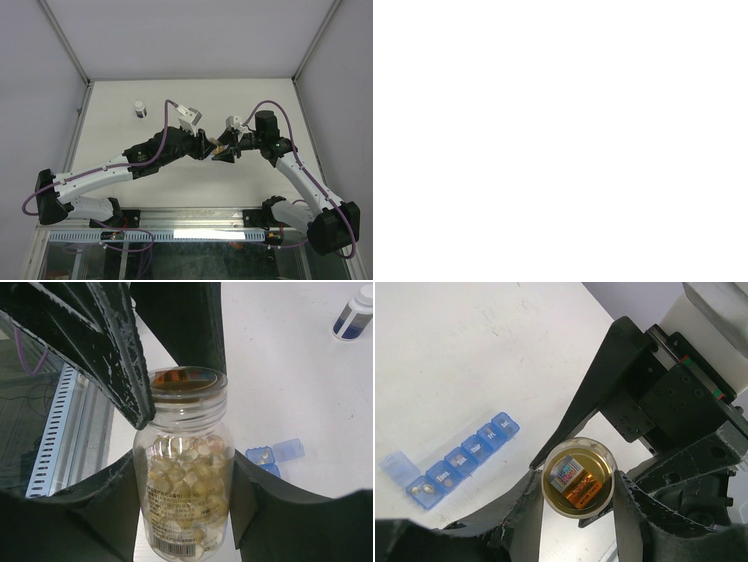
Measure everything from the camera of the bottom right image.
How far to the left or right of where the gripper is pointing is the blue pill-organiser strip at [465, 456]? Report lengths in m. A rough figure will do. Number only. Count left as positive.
0.16

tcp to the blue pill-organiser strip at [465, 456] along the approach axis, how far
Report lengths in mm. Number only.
133

